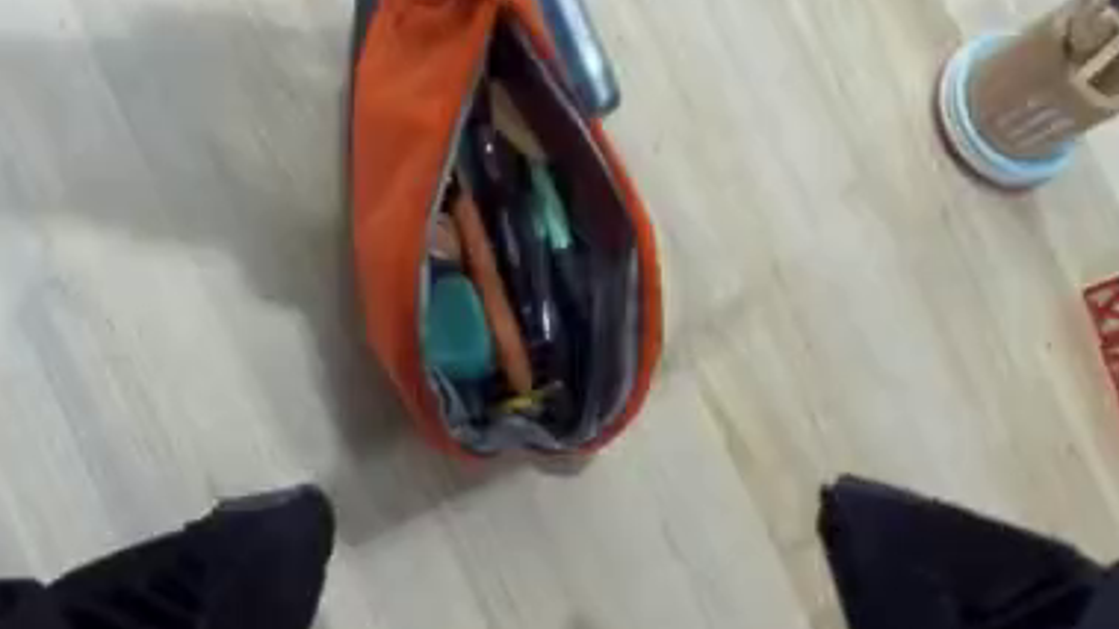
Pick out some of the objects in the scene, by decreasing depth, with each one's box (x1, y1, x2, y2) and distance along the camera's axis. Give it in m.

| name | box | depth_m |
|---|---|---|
| light blue coaster | [936, 32, 1075, 189] | 0.545 |
| teal eraser | [422, 275, 496, 381] | 0.427 |
| orange pen | [452, 171, 534, 396] | 0.424 |

